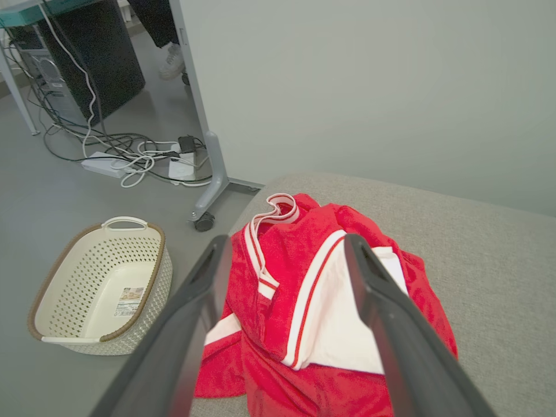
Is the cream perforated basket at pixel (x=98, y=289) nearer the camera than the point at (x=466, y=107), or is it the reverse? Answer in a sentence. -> Of the cream perforated basket at pixel (x=98, y=289) and the point at (x=466, y=107), the camera is closer to the point at (x=466, y=107).
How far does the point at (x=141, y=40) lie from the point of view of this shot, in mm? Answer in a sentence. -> The point at (x=141, y=40) appears at a camera distance of 2224 millimetres.
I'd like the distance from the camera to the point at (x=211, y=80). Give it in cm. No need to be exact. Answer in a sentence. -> From the lens, the point at (x=211, y=80) is about 70 centimetres away.
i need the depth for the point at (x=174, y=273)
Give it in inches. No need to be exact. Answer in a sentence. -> Measured from the camera, the point at (x=174, y=273) is 30 inches away.
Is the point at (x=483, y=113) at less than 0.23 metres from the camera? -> no
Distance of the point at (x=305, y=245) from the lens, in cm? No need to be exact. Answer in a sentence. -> In this image, the depth of the point at (x=305, y=245) is roughly 28 centimetres.
